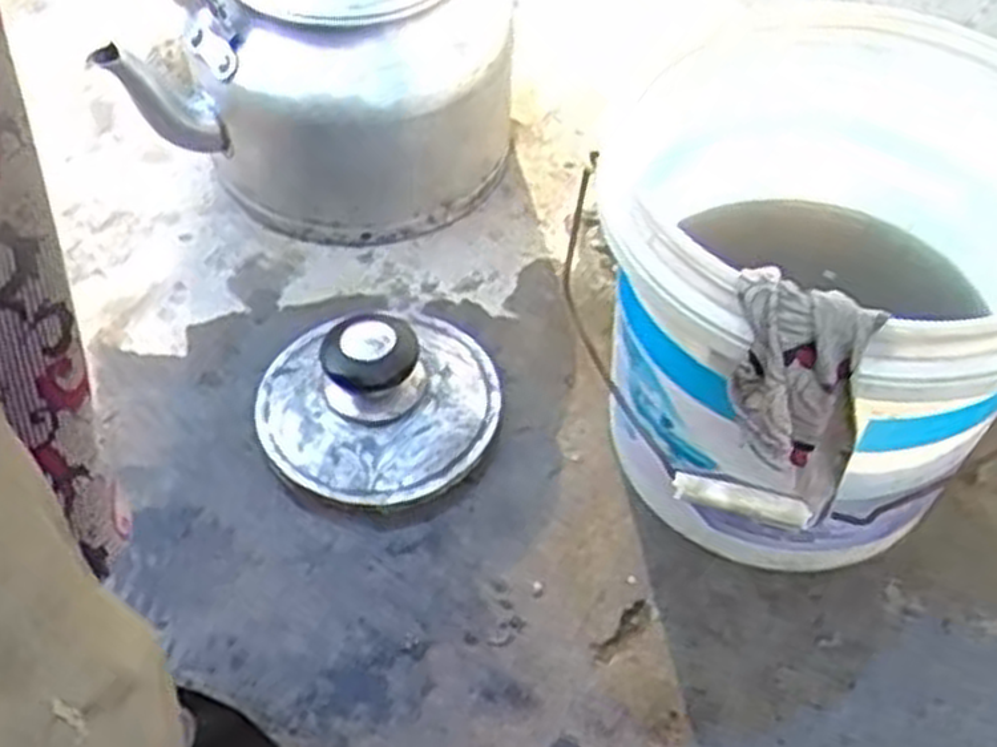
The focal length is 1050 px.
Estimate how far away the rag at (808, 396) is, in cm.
41.2
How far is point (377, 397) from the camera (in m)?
0.553
